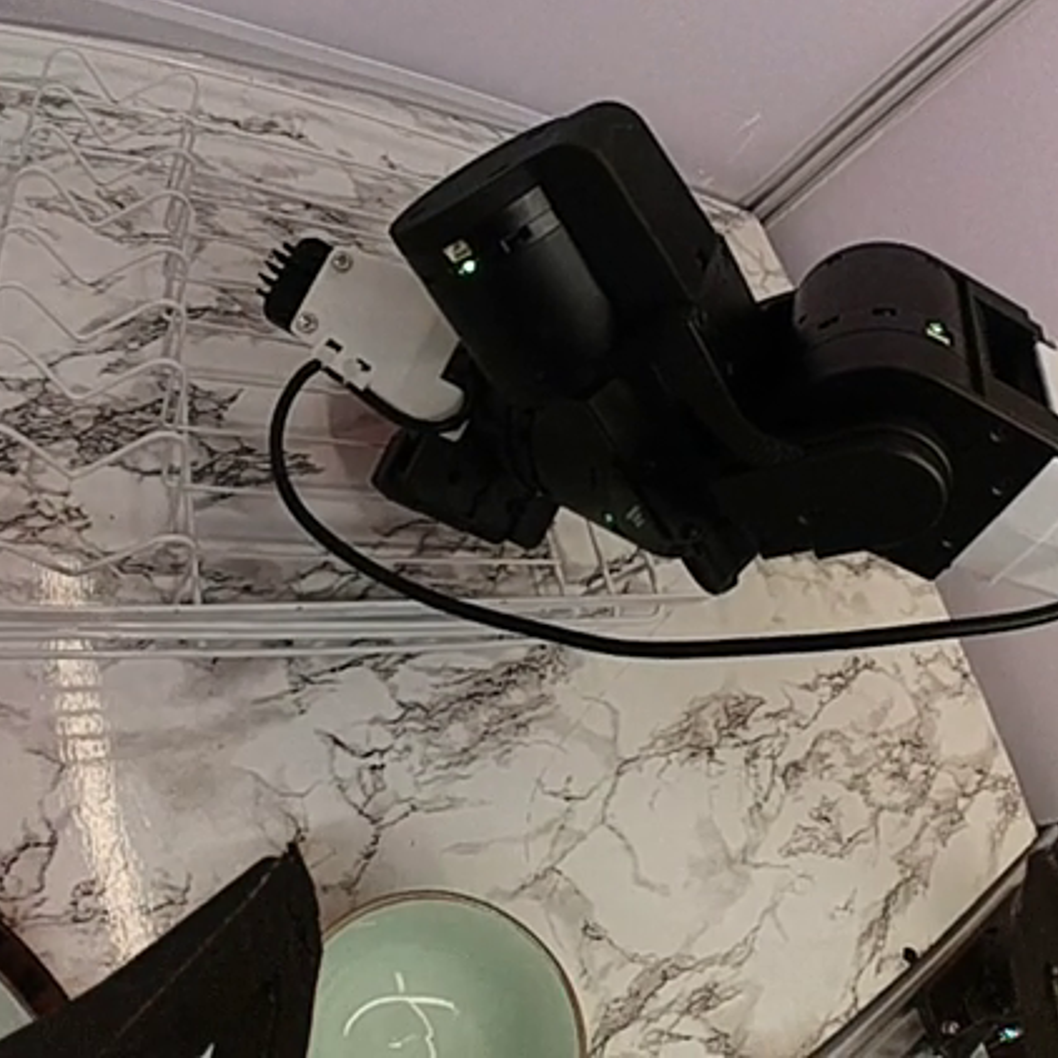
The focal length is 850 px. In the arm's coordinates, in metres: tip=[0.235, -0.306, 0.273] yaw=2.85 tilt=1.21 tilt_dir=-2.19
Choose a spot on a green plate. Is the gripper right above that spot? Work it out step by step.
Green plate: at (429, 971)
Where the gripper would land: (208, 949)
Gap right in the image ≈ 0.074 m
Gap up in the image ≈ 0.004 m
Image right, in the arm's axes = (cos(yaw), sin(yaw)) = (cos(2.85), sin(2.85)) = (-0.958, 0.287)
Image up, in the arm's axes = (-sin(yaw), cos(yaw)) = (-0.287, -0.958)
Move = gap right × image right + gap up × image up = 0.074 × (-0.958, 0.287) + 0.004 × (-0.287, -0.958) = (-0.072, 0.017) m
New position = tip + move = (0.235, -0.306) + (-0.072, 0.017) = (0.163, -0.289) m
Distance to move = √((-0.072)² + 0.017²) = 0.074 m
Lined up (within 0.02 m)? 0.074 ≥ 0.02, so no
